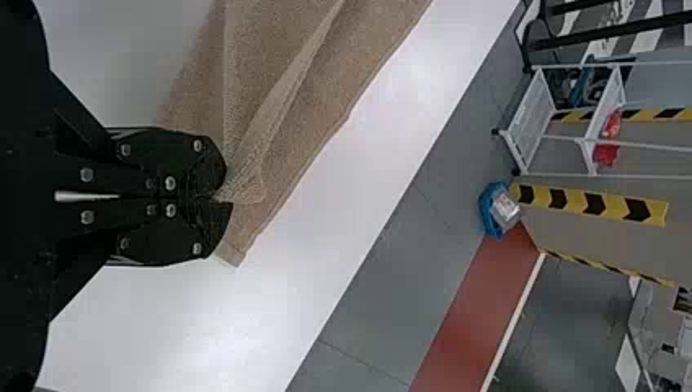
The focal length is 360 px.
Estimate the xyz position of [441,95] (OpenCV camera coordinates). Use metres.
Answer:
(0.132, -0.145, 0.519)

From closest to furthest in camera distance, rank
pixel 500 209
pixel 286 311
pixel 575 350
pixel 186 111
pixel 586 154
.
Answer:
pixel 186 111 < pixel 286 311 < pixel 586 154 < pixel 500 209 < pixel 575 350

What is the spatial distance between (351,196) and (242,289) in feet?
0.542

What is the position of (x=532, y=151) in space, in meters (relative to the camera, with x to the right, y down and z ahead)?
(1.173, -0.281, 2.279)

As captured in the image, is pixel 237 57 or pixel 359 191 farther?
pixel 359 191

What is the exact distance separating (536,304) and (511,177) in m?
1.272

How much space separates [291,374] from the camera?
1.362ft

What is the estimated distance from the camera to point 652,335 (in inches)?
209.40

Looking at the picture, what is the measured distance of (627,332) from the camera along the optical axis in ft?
17.380

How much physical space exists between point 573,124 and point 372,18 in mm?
2365

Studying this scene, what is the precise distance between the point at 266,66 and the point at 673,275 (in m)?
2.636

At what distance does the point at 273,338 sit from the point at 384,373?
159.2 centimetres

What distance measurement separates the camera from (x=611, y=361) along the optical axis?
4919mm

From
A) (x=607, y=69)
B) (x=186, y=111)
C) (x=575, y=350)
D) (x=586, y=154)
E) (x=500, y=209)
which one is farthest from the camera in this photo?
(x=575, y=350)

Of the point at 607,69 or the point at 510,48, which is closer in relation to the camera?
the point at 510,48

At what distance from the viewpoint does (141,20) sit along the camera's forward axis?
28.0 cm

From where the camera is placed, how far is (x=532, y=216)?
237.7cm

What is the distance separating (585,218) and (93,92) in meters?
2.381

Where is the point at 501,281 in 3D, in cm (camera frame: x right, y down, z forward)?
(104.4, 60.5, 245.0)

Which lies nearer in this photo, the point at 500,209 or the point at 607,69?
the point at 500,209

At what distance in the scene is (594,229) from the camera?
2084 millimetres

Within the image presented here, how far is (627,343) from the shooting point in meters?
5.408

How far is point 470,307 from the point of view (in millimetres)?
2238
